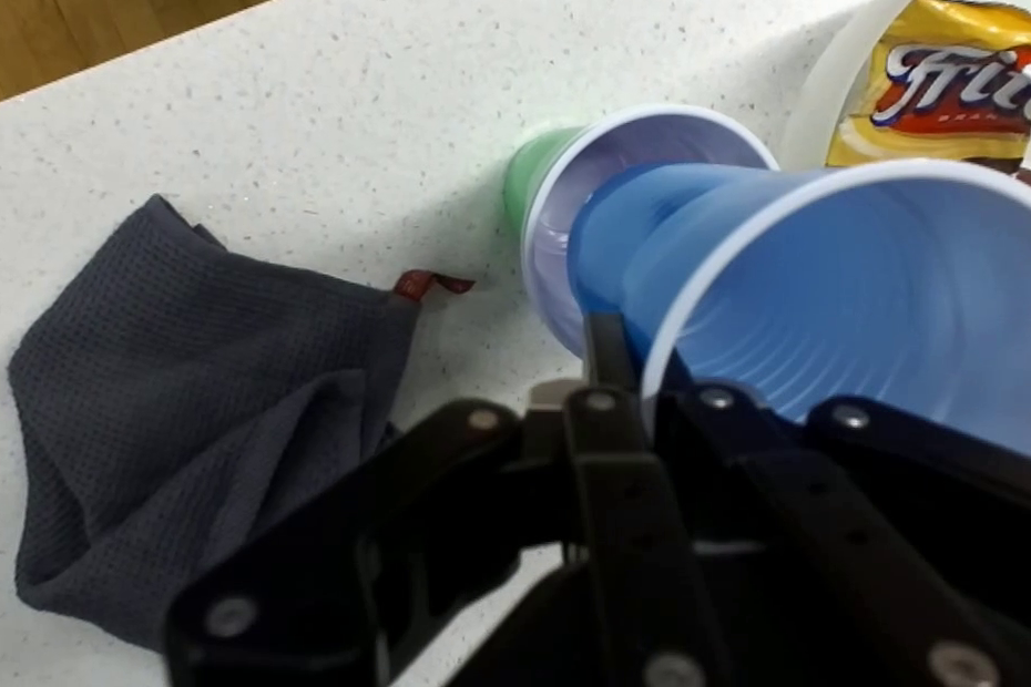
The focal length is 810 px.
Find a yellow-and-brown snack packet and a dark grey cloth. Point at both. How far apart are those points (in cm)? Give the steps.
Yellow-and-brown snack packet: pixel (975, 70), depth ≈ 33.7 cm
Dark grey cloth: pixel (211, 361), depth ≈ 36.2 cm
Gap across the image ≈ 34.8 cm
Depth gap = 36.2 - 33.7 = 2.5 cm
Straight-line distance = sqrt(gap across the image^2 + depth gap^2) = sqrt(34.8^2 + 2.5^2) = 34.9 cm
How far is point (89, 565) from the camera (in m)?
0.346
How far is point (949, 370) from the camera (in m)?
0.185
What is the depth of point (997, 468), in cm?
10.7
